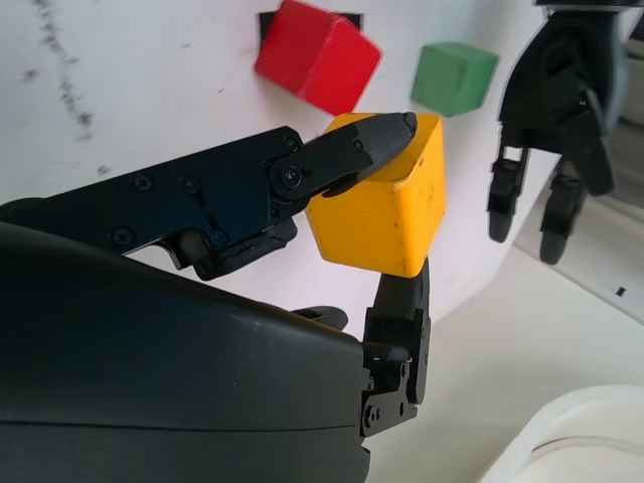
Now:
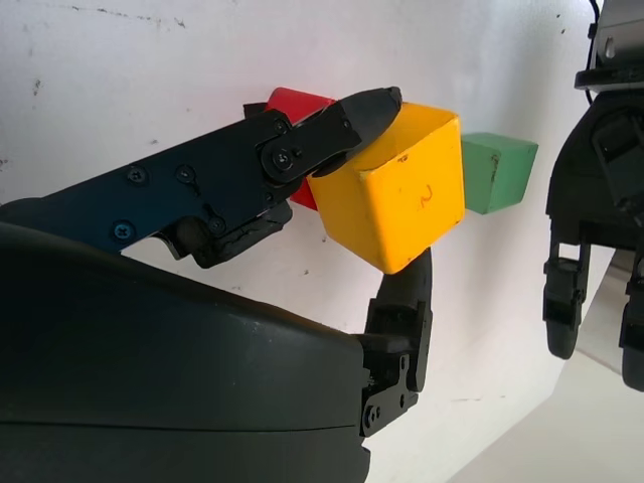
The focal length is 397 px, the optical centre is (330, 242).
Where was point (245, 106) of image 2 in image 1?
[260, 15]
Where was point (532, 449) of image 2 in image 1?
[471, 326]
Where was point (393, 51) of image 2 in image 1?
out of view
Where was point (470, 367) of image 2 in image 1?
hidden
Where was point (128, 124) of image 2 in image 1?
[169, 30]
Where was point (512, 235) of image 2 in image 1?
[470, 138]
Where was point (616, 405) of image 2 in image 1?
[542, 290]
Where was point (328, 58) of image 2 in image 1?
out of view
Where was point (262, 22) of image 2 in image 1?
out of view
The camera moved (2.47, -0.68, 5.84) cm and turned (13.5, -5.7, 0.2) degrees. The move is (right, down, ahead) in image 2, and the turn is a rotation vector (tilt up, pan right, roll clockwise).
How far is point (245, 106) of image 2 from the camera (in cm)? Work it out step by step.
In image 1: (260, 15)
Lens distortion: small
Corrected for the turn = (260, 15) rotated by (-13.5, 5.7, -0.2) degrees = (304, 128)
Parallax in x = 304 - 245 = 59 px
Pixels from centre = 304 - 330 = -26 px
Depth = (focal length · move right - pixels from centre · move ahead) / parallax = (397 · 2.47 - (-26) · 5.84) / 59 = (980.59 - (-151.84)) / 59 = 1132.43 / 59 = 19.2 cm
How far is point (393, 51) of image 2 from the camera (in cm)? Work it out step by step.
In image 1: out of view, so can't triangulate
Depth ≈ 23.4 cm
